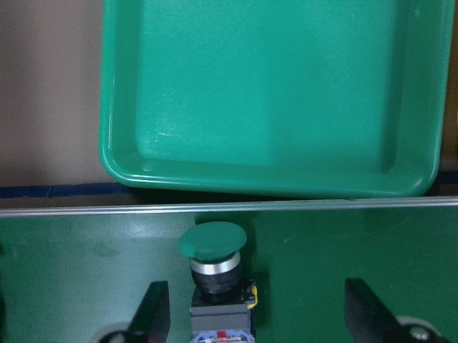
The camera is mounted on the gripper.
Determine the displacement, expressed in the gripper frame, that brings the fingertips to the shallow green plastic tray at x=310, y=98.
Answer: right: 51 millimeters, then up: 103 millimeters, then forward: 114 millimeters
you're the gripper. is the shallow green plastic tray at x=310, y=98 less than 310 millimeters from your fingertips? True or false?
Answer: true
